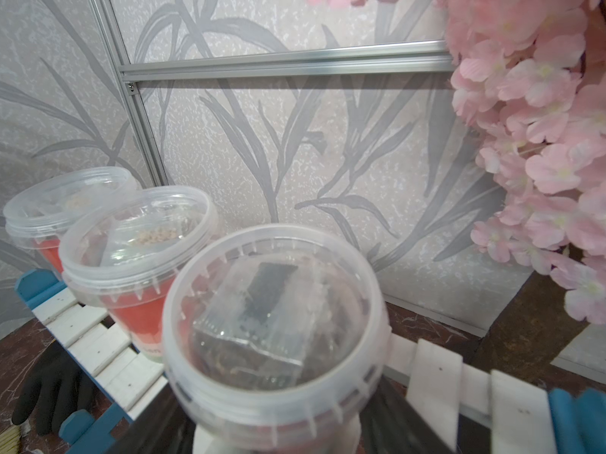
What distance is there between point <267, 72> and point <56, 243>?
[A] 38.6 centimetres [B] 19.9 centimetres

A

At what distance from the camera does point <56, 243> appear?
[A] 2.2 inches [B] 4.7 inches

B

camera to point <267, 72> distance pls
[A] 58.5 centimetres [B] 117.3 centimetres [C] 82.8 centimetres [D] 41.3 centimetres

D

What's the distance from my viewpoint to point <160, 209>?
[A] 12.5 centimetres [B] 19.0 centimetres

A

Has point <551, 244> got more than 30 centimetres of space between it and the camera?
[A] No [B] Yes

A

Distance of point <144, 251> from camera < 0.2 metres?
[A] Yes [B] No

A

